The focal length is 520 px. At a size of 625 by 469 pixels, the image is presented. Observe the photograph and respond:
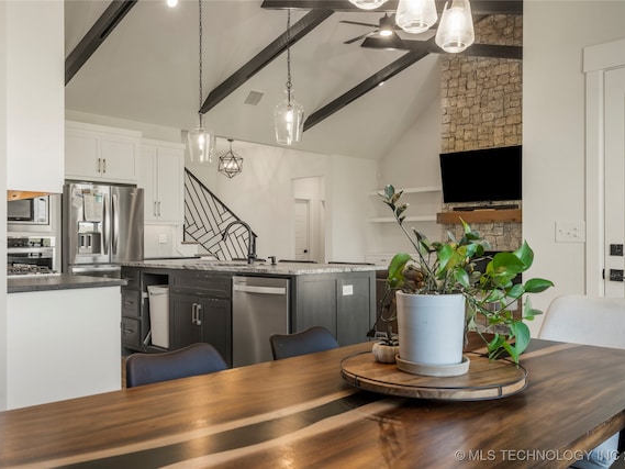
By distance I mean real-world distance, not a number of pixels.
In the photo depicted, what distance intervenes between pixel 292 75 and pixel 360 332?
4.36 metres

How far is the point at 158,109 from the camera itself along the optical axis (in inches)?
267

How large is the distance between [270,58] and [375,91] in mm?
2158

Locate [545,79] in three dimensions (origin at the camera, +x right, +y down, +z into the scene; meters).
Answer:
(1.53, -1.02, 3.43)

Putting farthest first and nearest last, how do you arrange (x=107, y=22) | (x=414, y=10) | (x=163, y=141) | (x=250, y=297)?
(x=163, y=141) > (x=107, y=22) > (x=250, y=297) > (x=414, y=10)

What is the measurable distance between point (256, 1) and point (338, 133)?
10.1 ft

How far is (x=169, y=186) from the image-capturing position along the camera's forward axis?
269 inches

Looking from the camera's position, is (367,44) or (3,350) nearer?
(3,350)

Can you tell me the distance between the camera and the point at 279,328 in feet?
12.1

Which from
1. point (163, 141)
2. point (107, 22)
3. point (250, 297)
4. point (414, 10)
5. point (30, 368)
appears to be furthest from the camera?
point (163, 141)

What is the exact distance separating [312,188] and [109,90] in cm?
493

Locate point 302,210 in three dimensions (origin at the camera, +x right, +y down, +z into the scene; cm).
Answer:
(-20, -48, 1030)

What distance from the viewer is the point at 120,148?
610 centimetres

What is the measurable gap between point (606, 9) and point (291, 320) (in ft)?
9.11

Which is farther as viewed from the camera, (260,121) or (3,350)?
(260,121)

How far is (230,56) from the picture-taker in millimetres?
6383

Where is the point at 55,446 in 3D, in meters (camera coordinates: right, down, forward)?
(-0.48, 0.39, 0.96)

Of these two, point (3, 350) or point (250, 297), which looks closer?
point (3, 350)

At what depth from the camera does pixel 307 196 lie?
1036 cm

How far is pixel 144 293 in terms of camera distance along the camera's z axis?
16.6 feet

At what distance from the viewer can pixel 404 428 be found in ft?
3.48

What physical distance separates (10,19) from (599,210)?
351 cm

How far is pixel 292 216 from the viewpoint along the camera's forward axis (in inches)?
382
